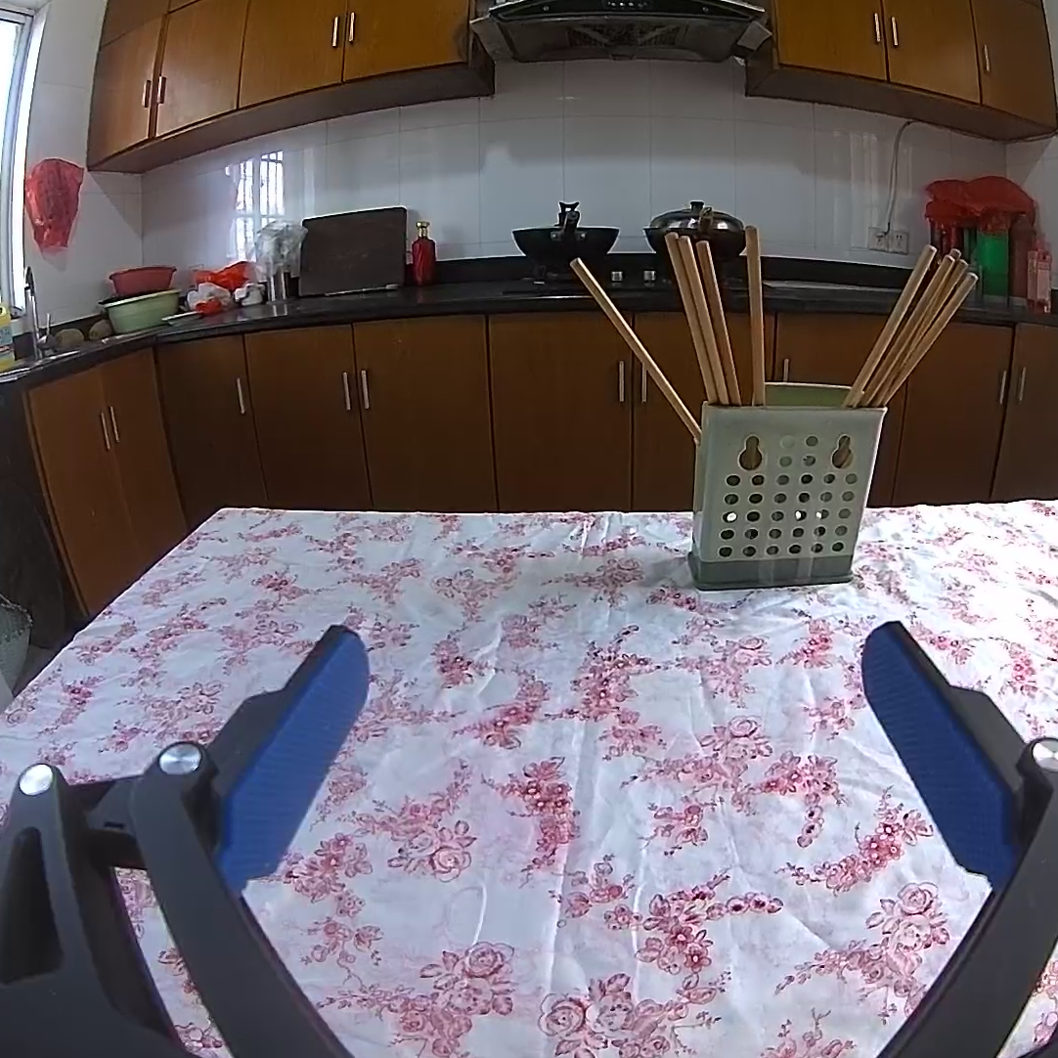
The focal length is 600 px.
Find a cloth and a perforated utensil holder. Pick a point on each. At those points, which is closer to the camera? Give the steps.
Cloth: at (618, 822), depth ≈ 24.0 cm
Perforated utensil holder: at (780, 492), depth ≈ 41.2 cm
Compare the depths: 24.0 < 41.2
Closer: cloth
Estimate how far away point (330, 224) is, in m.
1.844
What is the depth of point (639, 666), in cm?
35.3
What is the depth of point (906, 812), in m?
0.231
